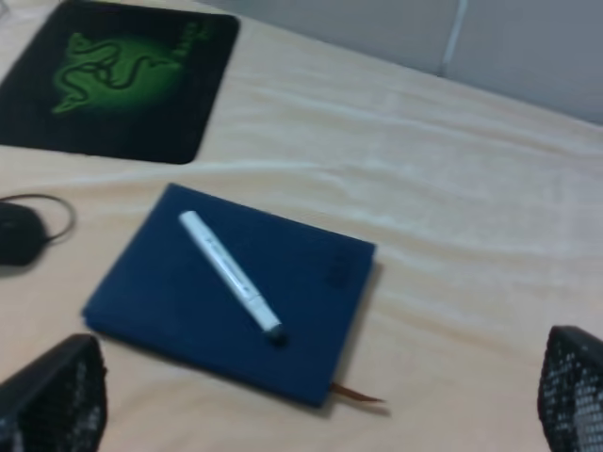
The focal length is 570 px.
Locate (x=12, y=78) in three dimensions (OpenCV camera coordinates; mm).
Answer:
(-331, -169, 660)

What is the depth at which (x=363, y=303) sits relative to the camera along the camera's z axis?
1.628ft

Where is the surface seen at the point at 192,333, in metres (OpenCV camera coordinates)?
(-0.088, 0.085, 0.456)

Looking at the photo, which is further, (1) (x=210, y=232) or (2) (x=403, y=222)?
(2) (x=403, y=222)

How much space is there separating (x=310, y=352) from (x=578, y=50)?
43.8 cm

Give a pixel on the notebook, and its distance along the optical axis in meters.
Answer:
[171, 301], 0.473 meters

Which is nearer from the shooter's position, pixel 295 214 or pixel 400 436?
pixel 400 436

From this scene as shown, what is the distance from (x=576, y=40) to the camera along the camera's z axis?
609 mm

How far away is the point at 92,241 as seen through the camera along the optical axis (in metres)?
0.526

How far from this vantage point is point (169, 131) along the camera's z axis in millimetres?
619

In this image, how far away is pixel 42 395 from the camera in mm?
89

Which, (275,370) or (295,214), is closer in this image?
(275,370)

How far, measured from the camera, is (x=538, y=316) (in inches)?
19.51

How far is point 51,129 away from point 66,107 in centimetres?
3.6

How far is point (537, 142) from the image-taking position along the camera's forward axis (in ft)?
2.073

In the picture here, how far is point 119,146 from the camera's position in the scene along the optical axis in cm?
60.2

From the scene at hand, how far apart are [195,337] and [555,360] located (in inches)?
14.78

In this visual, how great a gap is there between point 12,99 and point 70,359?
0.630m
